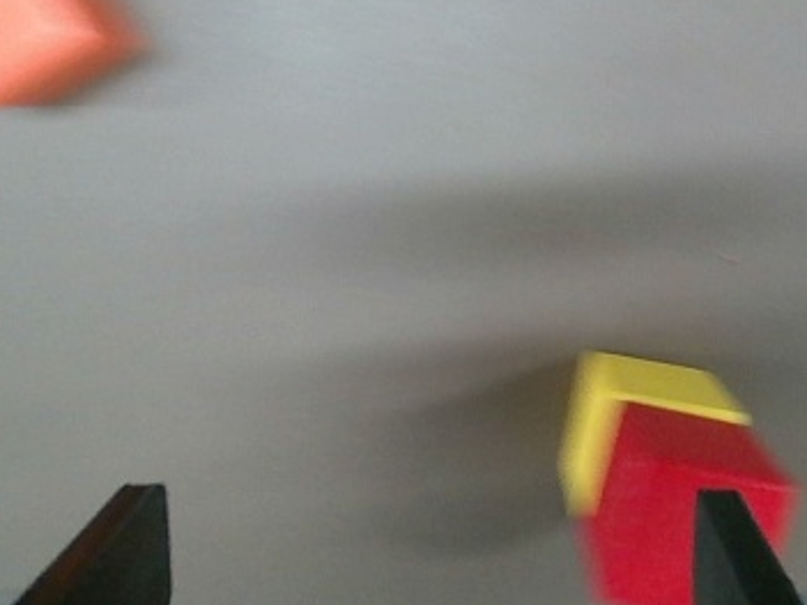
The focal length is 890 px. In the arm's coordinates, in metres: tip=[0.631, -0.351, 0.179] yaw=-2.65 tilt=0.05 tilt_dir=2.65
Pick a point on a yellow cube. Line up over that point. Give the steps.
Yellow cube: pixel (633, 403)
Going straight down, the gripper lands at: (450, 265)
Gap right in the picture ≈ 0.066 m
Gap up in the picture ≈ -0.044 m
Picture right, in the arm's axes = (cos(yaw), sin(yaw)) = (cos(-2.65), sin(-2.65)) = (-0.882, -0.472)
Picture up, in the arm's axes = (-sin(yaw), cos(yaw)) = (0.472, -0.882)
Move = gap right × picture right + gap up × picture up = 0.066 × (-0.882, -0.472) + (-0.044) × (0.472, -0.882) = (-0.079, 0.008) m
New position = tip + move = (0.631, -0.351) + (-0.079, 0.008) = (0.552, -0.343) m
Distance to move = √((-0.079)² + 0.008²) = 0.079 m
Lined up to begin with (within 0.02 m)? 0.079 ≥ 0.02, so no
